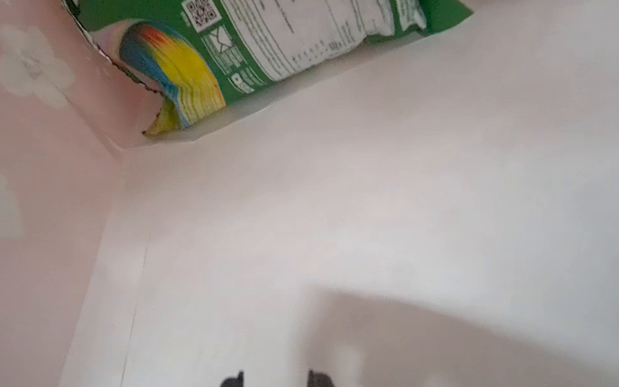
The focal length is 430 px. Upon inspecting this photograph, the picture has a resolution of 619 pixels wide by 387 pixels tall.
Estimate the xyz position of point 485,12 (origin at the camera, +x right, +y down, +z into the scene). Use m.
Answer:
(0.066, -0.065, 0.166)

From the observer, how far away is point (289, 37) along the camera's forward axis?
0.578 feet

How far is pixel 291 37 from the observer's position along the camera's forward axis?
0.578 ft

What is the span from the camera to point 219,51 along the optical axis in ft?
0.596

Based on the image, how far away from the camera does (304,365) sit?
13.9 centimetres

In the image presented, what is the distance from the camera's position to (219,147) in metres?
0.194

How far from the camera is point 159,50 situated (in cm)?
18.3

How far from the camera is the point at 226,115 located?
0.663 ft

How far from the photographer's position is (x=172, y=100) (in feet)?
0.659

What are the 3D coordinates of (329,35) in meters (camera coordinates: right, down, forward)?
(0.007, -0.061, 0.176)

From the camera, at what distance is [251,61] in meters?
0.184
